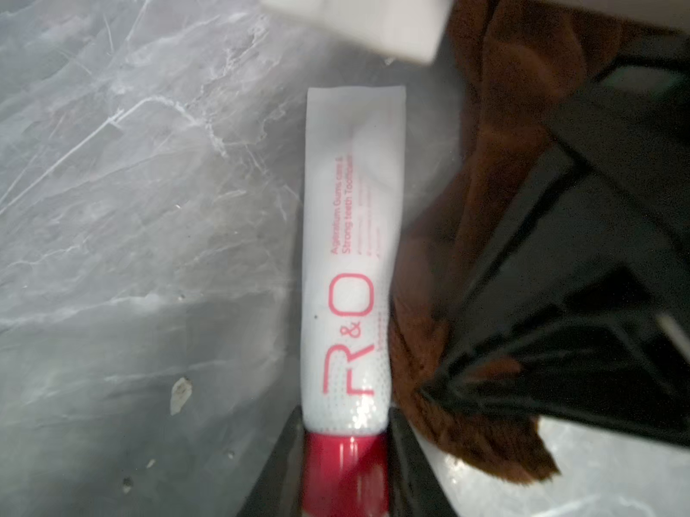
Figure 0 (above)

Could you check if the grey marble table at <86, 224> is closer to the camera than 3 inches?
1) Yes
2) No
2
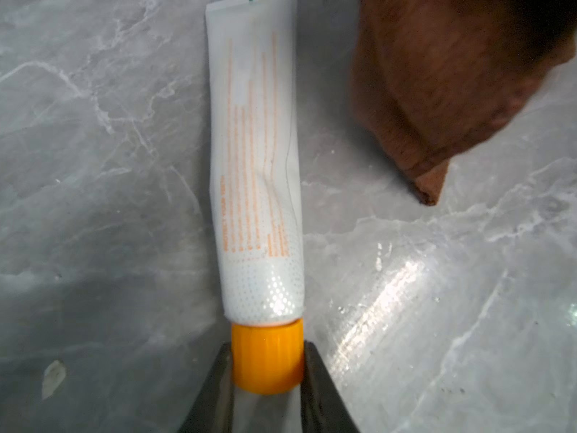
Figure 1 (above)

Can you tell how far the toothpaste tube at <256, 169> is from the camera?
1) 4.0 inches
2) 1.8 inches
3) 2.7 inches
1
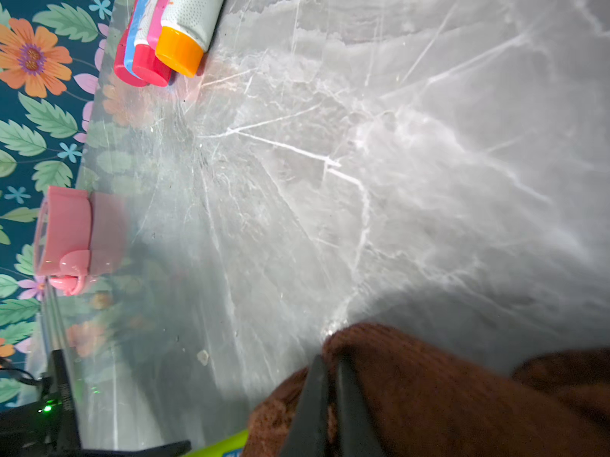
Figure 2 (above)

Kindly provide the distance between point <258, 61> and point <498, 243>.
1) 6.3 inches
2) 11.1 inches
1
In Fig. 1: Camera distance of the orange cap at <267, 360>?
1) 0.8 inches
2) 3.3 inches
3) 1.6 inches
2
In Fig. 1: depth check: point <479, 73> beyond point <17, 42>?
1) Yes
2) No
2
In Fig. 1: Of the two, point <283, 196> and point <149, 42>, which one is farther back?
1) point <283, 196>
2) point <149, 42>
2
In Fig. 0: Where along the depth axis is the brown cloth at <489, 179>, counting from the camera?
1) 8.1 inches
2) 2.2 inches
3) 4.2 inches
3
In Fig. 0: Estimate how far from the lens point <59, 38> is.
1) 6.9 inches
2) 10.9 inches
1
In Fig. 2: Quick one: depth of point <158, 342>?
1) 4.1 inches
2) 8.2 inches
2
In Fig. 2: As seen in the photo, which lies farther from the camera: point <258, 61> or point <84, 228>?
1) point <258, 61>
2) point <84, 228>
2
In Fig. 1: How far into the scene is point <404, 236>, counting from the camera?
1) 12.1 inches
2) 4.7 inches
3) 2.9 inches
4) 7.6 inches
2
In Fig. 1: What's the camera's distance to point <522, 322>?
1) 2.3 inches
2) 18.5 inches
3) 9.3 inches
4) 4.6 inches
4
